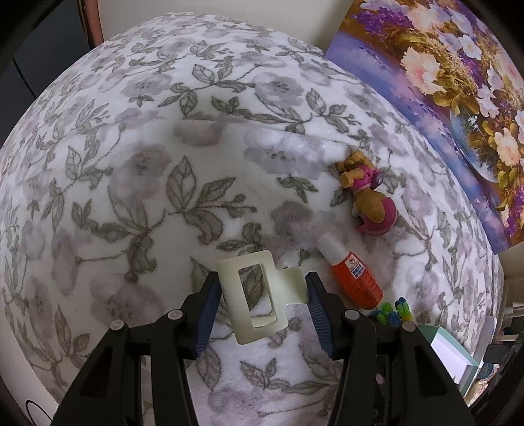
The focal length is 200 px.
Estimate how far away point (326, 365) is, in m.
0.135
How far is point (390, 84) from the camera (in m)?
0.217
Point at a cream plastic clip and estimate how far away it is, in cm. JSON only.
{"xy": [286, 284], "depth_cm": 10.9}
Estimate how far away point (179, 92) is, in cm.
18.1
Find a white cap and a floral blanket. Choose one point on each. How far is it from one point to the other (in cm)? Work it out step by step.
White cap: at (331, 249), depth ≈ 14.6 cm
Floral blanket: at (190, 144), depth ≈ 16.4 cm
Gap across the image ≈ 15.0 cm
Depth gap = 16.4 - 14.6 = 1.8 cm
Straight-line distance = √(gap across the image² + depth gap²) = √(15.0² + 1.8²) = 15.1 cm
